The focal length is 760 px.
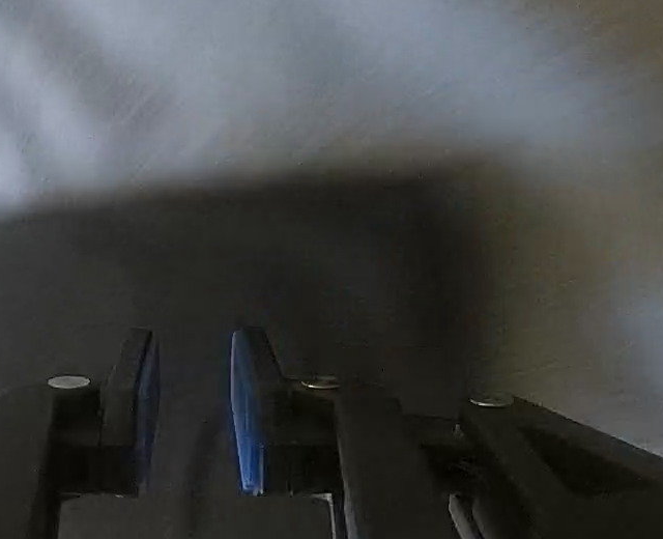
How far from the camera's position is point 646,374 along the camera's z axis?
0.13 meters

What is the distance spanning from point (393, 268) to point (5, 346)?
166 mm

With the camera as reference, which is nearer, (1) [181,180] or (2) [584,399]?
(2) [584,399]

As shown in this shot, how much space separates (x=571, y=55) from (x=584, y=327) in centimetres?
4.9

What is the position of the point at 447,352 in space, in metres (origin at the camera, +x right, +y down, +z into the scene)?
(0.024, 0.017, 0.159)

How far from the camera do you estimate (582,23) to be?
0.413 ft

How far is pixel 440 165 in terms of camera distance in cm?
15.0

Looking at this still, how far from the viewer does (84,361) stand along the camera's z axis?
23.0cm

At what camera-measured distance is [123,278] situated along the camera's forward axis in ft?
0.72

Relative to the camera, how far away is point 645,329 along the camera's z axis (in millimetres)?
133

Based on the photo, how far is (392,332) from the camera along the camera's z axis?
0.545 ft

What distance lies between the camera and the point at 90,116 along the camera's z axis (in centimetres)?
21.7

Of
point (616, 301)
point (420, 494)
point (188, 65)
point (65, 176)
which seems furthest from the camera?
point (65, 176)

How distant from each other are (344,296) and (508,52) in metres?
0.07

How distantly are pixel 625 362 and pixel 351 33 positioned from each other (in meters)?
0.09

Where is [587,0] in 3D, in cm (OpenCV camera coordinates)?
(4.6, -4.5, 12.4)

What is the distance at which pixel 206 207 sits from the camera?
0.19 meters

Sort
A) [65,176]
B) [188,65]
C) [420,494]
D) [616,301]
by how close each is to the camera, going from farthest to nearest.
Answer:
[65,176], [188,65], [616,301], [420,494]

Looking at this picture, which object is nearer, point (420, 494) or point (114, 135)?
point (420, 494)

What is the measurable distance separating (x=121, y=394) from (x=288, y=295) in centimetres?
8.3

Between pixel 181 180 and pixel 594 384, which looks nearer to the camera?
pixel 594 384

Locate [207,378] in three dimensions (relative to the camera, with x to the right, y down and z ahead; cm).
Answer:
(-3.0, 2.7, 19.0)

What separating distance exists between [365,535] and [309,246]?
110 millimetres
